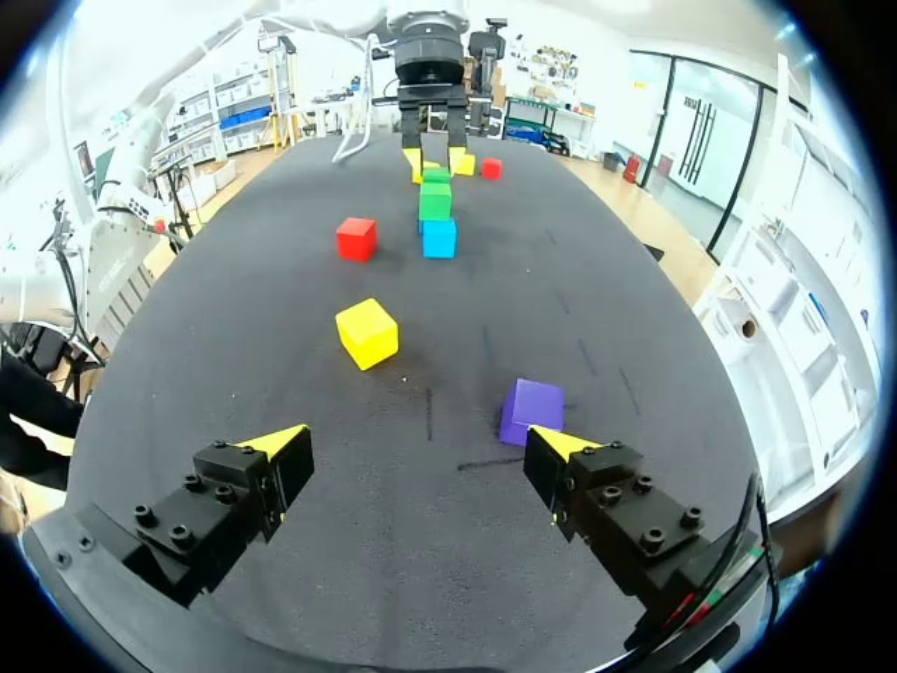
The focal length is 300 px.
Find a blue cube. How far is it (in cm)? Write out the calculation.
Location: (440, 232)
Edges: (438, 220), (438, 257)
Size in the image = 257 - 220 = 37 px
True size ≈ 3.5 cm
Depth = focal length × true size / size in the image = 300 × 3.5 / 37 = 28.4 cm
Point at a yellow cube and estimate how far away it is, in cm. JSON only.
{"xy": [369, 332], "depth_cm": 18.0}
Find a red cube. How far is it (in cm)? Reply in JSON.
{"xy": [356, 234], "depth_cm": 25.8}
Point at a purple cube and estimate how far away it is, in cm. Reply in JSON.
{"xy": [534, 403], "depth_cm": 15.1}
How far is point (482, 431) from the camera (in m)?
0.171
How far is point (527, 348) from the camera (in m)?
0.214
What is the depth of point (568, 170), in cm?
52.8
